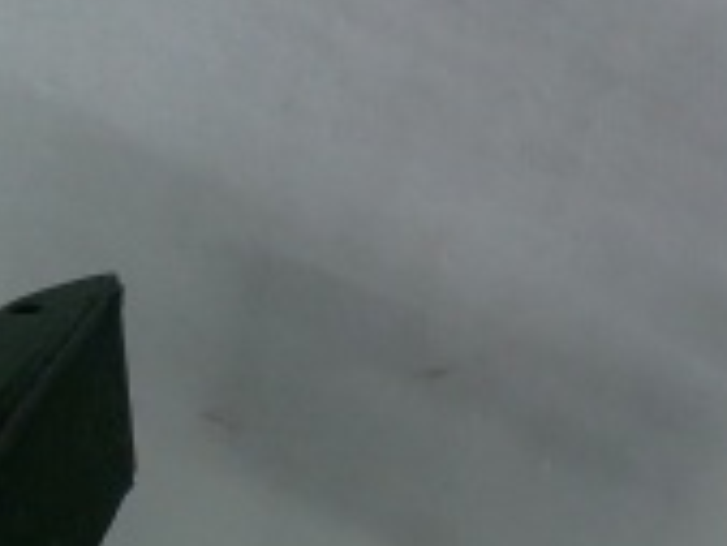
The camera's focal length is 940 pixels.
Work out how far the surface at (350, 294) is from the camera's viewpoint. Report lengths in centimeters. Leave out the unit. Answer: 11.8
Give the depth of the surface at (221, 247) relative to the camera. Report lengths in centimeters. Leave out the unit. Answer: 11.8
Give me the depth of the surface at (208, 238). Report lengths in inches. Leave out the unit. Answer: 4.6
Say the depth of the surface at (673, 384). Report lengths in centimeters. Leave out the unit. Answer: 11.7
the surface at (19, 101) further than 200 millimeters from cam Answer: No
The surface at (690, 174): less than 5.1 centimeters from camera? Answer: No
